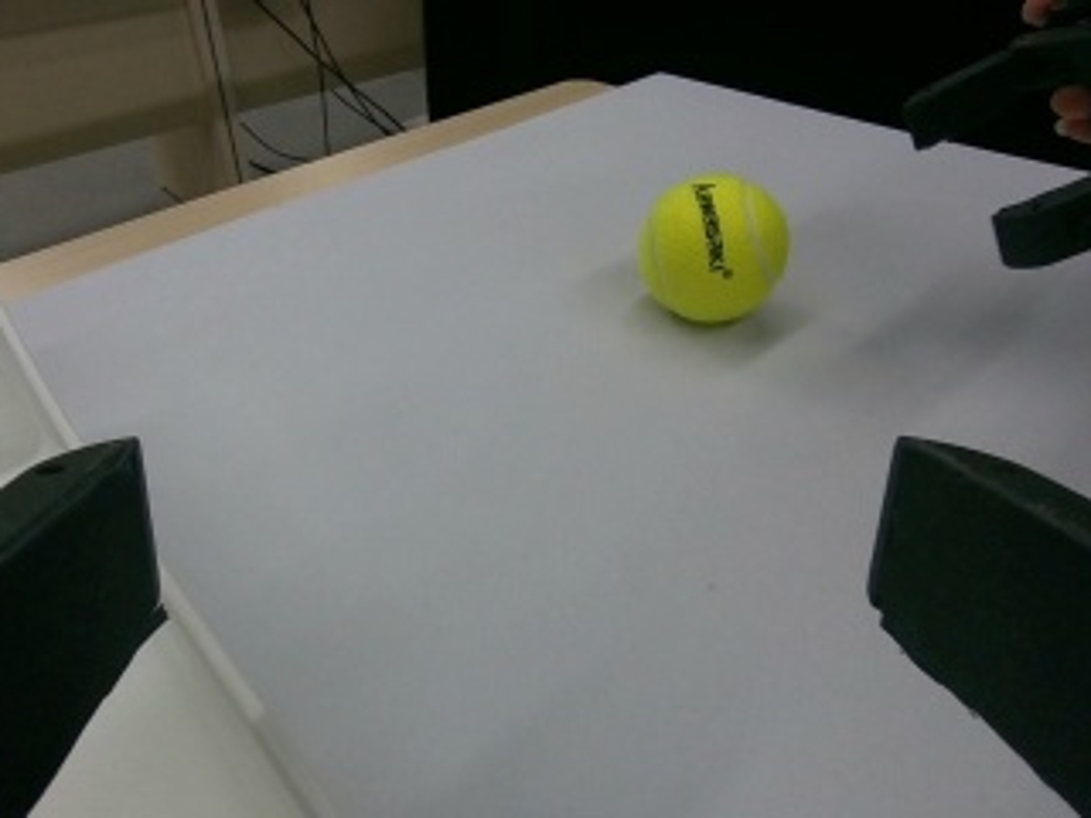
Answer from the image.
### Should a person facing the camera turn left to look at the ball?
Yes.

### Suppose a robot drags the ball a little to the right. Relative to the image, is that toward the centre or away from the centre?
Away from the centre.

